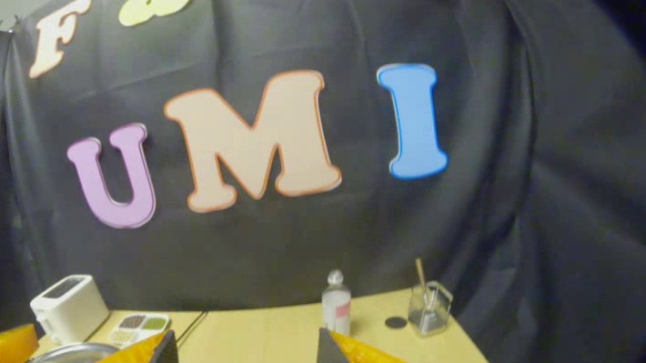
The spot at pixel (408,184) is how far from the camera? Roughly is fine.
Answer: about 700 mm
Between the spot at pixel (345,226) and the spot at pixel (361,81), what's the distance? Roughly is fine.
Answer: about 393 mm
Where along the depth axis is the spot at pixel (153,52), counting from the camera? Roughly is fine.
Answer: about 581 mm
How far back from the lens is the spot at pixel (25,305)? Roughly is fine.
Answer: about 460 mm
Guess how far the spot at pixel (326,251) is from the lens. Roughly is fine.
Answer: about 701 mm
How far is the spot at pixel (345,226) from me, looking through this camera? Roughly is fine.
Answer: about 697 mm
How far is the spot at pixel (408,184) located from the spot at pixel (153,52)? Roughly is fine.
Answer: about 732 mm
